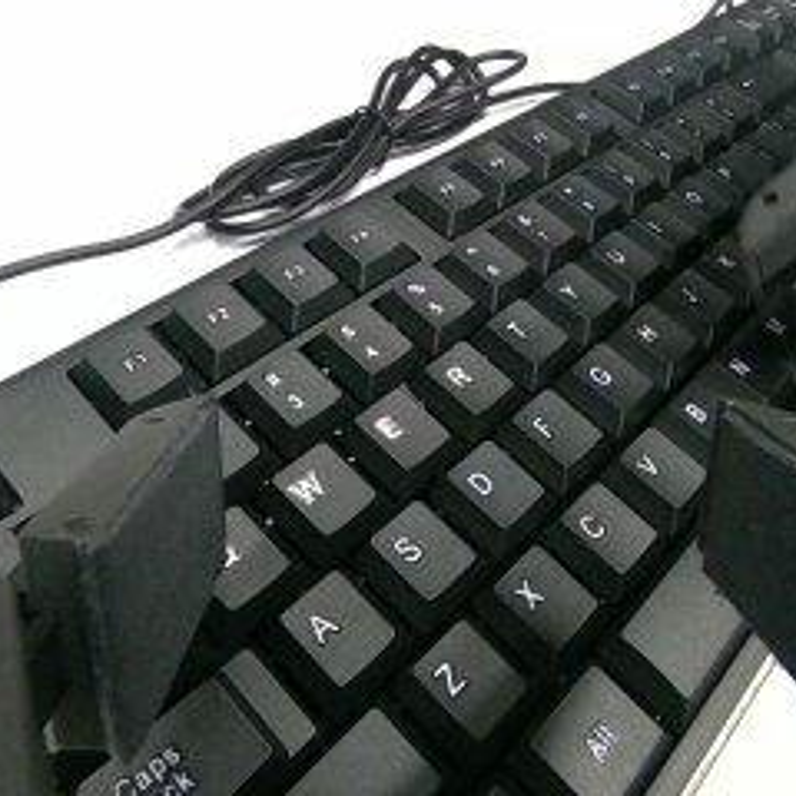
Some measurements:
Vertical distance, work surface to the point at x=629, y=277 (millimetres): 19
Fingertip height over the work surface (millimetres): 35
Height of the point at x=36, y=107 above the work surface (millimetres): 0
